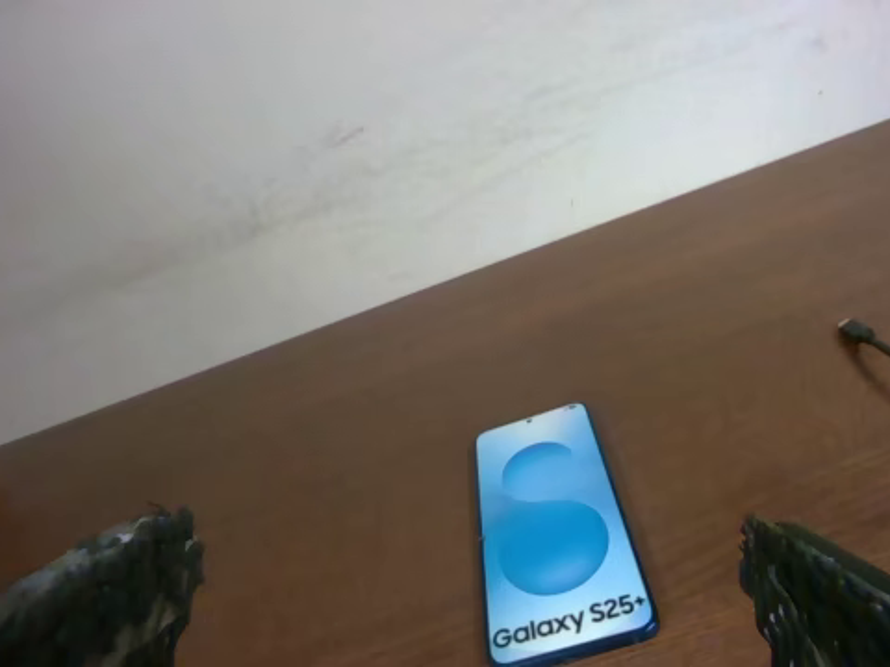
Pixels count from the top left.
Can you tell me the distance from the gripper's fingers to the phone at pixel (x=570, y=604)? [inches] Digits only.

7.7

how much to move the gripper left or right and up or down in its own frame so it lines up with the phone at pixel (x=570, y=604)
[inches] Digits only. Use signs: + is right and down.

[1.5, 6.0]

